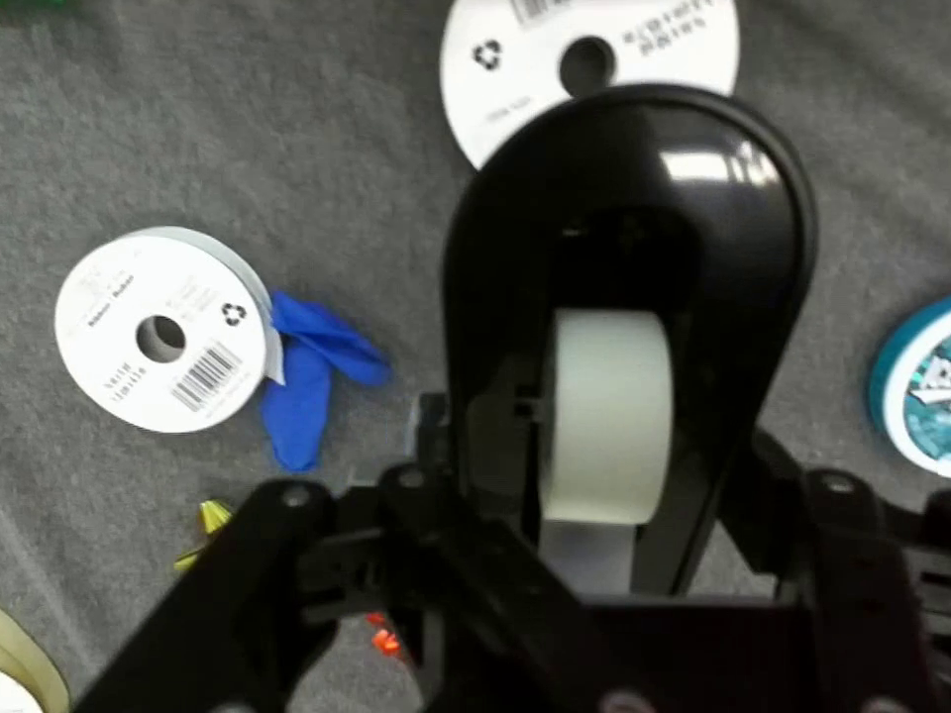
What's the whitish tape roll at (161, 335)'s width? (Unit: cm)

8.2 centimeters

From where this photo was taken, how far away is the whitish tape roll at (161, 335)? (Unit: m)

0.293 meters

